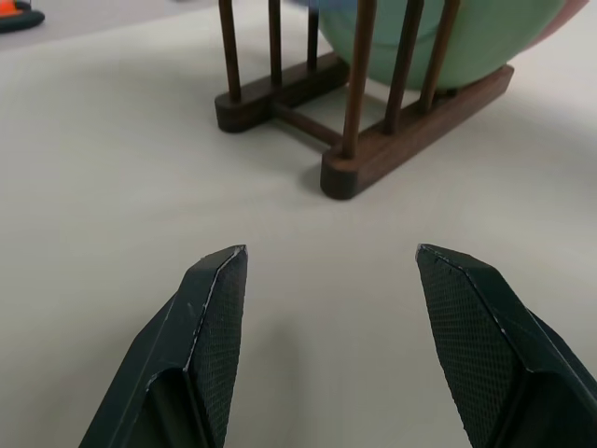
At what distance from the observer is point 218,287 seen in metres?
0.077

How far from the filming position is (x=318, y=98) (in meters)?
0.281

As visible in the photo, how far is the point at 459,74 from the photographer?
22.1 centimetres

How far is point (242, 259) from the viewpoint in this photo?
100mm

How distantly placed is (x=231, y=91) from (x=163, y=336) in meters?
0.201

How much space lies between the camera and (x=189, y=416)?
6.2 centimetres

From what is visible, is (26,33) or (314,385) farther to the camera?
(26,33)

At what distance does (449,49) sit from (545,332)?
18.9 cm

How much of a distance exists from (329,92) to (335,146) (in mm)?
107

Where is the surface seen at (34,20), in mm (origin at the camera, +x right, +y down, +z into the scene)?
(-272, -213, 375)

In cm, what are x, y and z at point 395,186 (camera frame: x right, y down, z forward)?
(5.4, -2.2, 20.7)

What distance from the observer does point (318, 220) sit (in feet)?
0.601

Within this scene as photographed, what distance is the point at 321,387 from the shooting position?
0.116m

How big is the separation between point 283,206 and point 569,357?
0.142 metres

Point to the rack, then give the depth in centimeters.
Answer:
[374,154], 19.7 centimeters

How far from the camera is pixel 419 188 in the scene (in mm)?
207

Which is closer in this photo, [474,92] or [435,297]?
[435,297]

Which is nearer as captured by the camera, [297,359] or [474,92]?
[297,359]
